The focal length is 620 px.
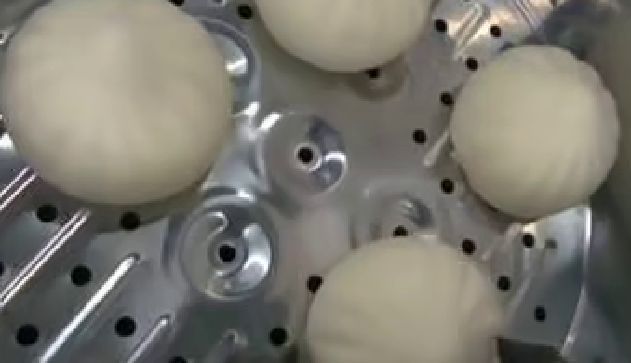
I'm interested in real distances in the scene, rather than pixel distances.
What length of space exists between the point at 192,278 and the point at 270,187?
4.6cm

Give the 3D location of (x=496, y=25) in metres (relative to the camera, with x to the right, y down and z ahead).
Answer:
(0.085, -0.073, 0.284)

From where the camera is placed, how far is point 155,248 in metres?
0.22

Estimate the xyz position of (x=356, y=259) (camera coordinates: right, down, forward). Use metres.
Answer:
(0.016, 0.031, 0.238)

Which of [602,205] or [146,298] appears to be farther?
[602,205]

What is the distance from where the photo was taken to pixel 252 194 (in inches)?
9.37

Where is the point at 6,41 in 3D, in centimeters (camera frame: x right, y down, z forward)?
(-10.9, -4.9, 23.1)

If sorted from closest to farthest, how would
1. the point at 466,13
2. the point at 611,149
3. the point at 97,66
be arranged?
the point at 97,66, the point at 611,149, the point at 466,13

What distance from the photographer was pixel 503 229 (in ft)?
0.85

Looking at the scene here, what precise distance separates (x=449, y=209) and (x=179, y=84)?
0.394 feet

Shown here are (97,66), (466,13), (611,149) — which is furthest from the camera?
(466,13)

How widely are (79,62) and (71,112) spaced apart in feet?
0.05

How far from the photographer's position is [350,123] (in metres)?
0.26

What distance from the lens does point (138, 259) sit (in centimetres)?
22.1

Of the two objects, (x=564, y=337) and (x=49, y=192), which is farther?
(x=564, y=337)

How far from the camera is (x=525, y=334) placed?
0.809ft

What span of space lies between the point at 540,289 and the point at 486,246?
0.100ft

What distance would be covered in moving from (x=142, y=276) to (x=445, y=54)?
0.16 meters

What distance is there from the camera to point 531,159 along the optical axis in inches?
9.48

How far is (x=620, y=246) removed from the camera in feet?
0.81

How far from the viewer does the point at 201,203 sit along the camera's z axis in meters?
0.23

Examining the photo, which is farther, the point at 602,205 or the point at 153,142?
the point at 602,205

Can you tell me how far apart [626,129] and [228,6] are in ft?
0.57
